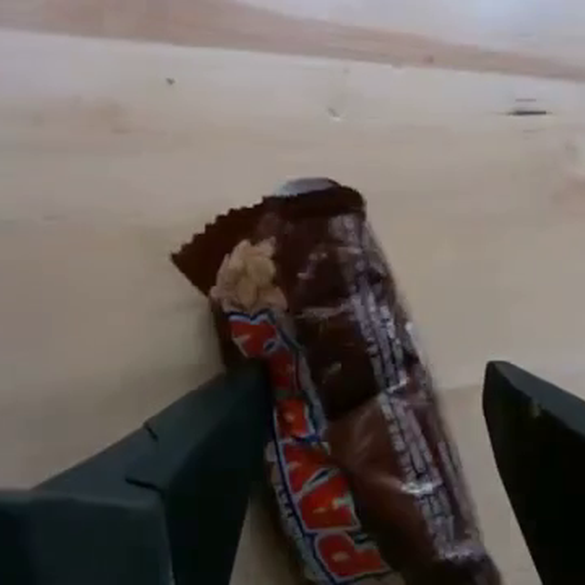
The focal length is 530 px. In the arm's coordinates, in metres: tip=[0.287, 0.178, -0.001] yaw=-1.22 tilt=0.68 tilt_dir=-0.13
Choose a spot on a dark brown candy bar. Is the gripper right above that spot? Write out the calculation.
Dark brown candy bar: at (353, 350)
Spot straight below the gripper: (380, 388)
Error right in the image ≈ -0.013 m
Error up in the image ≈ 0.006 m
Image right, in the arm's axes = (cos(yaw), sin(yaw)) = (cos(-1.22), sin(-1.22)) = (0.344, -0.939)
Image up, in the arm's axes = (-sin(yaw), cos(yaw)) = (0.939, 0.344)
Move = error right · image right + error up · image up = -0.013 · (0.344, -0.939) + 0.006 · (0.939, 0.344) = (0.001, 0.014) m
Target = tip + move = (0.287, 0.178) + (0.001, 0.014) = (0.288, 0.192) m
Length of the move = √(0.001² + 0.014²) = 0.014 m
Lined up (within 0.02 m)? 0.014 < 0.02, so yes
